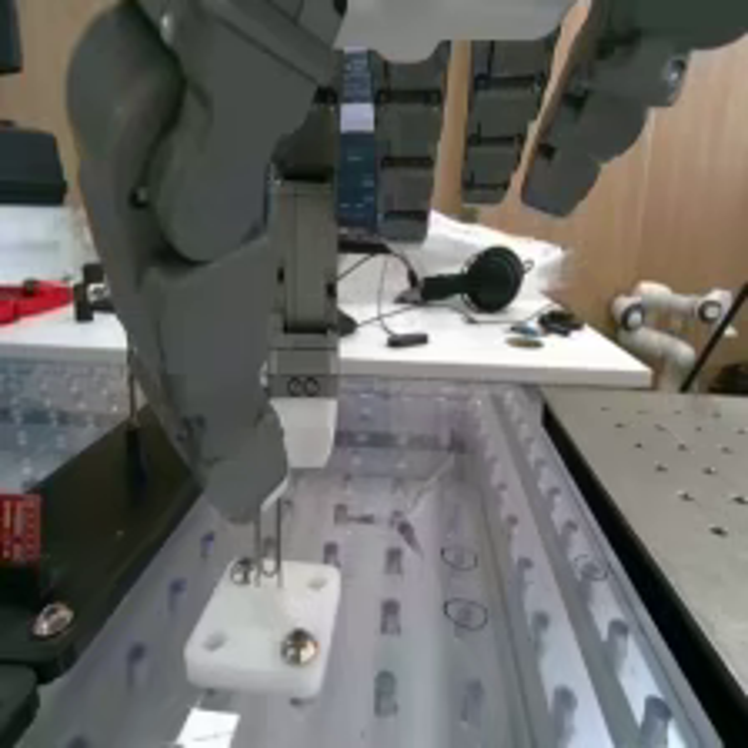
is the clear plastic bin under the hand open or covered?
Open at the top

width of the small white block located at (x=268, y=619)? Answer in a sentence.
Edge to edge, the small white block located at (x=268, y=619) spans 3.9 centimeters.

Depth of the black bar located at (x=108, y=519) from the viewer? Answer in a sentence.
In this image, the depth of the black bar located at (x=108, y=519) is roughly 18.0 centimeters.

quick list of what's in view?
Grey robot hand, white plate with screws, clear bin, headphones, white table, cables, white robot arm, perforated metal surface

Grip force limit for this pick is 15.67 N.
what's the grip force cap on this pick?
The grip force is capped at 15.67 N.

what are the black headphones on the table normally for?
They're worn over the ears to listen to audio.

